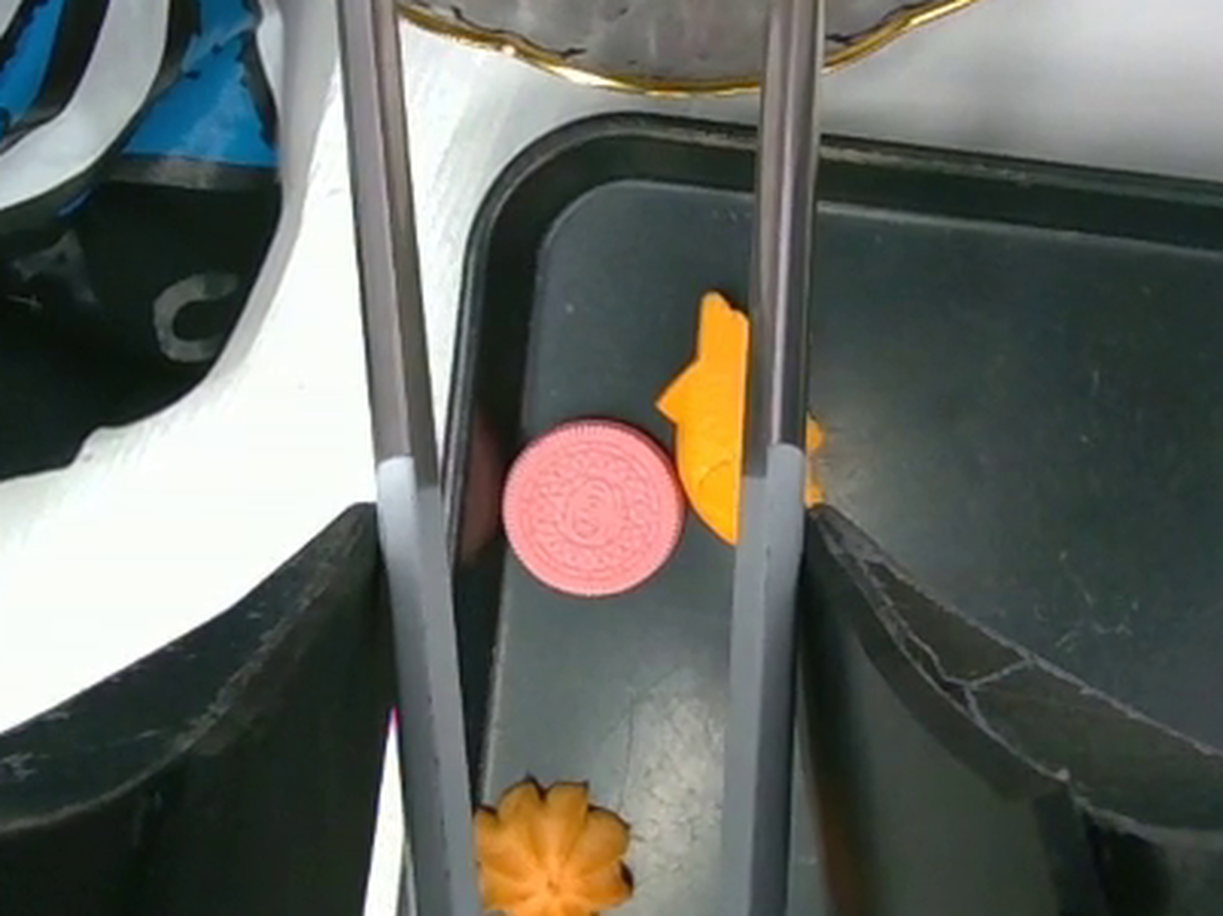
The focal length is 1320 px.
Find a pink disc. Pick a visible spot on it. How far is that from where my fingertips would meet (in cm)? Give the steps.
Where the fingertips would meet: pixel (590, 527), depth ≈ 15.0 cm
Pink disc: pixel (588, 488), depth ≈ 33.1 cm
Forward = object depth - fingertip depth = 33.1 - 15.0 = 18.1 cm
Right of the fingertips ≈ -0.2 cm
Down from the fingertips ≈ 1.1 cm
Distance = √(forward² + right² + down²) = √(18.1² + (-0.2)² + 1.1²) = 18.1 cm
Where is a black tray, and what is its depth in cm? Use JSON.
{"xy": [1154, 375], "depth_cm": 32.6}
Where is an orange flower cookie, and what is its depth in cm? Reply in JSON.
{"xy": [552, 844], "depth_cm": 34.2}
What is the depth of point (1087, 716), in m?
0.09
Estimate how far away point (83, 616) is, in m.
0.35
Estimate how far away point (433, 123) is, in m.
0.33
